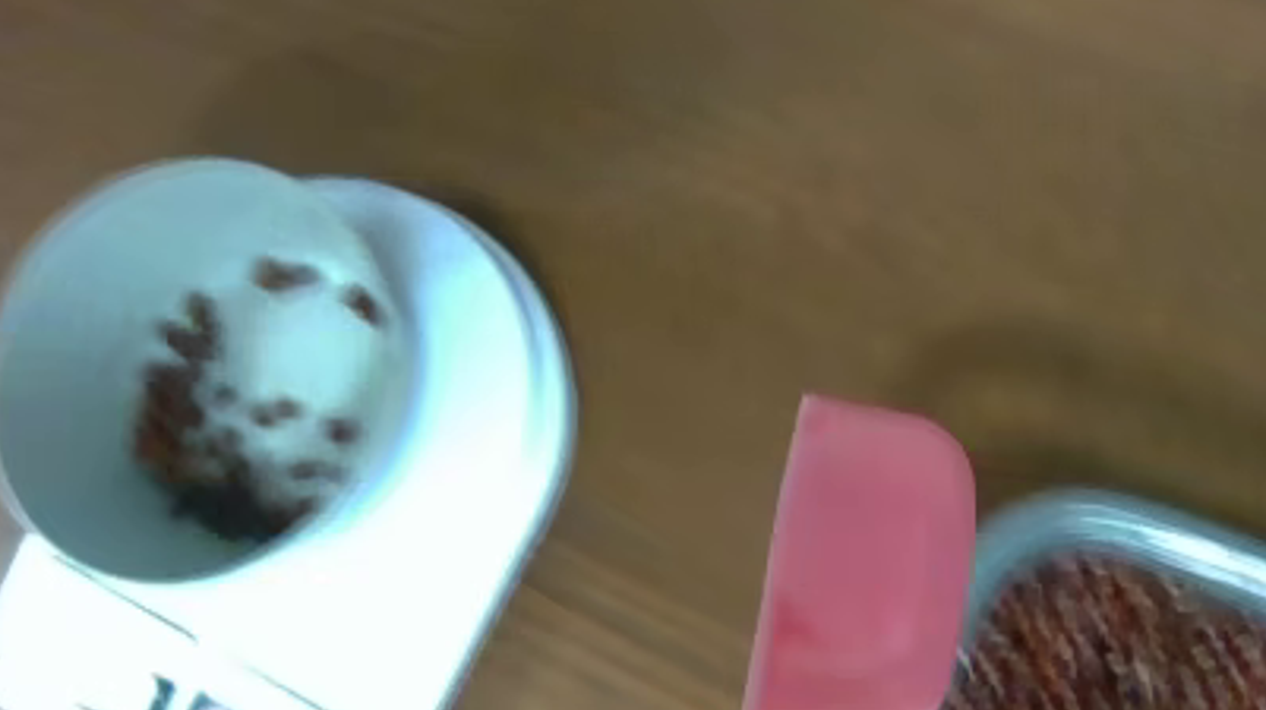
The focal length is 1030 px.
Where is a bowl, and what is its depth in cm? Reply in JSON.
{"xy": [165, 238], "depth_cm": 30.7}
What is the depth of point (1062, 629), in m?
0.284
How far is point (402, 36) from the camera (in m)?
0.387
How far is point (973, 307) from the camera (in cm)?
35.0
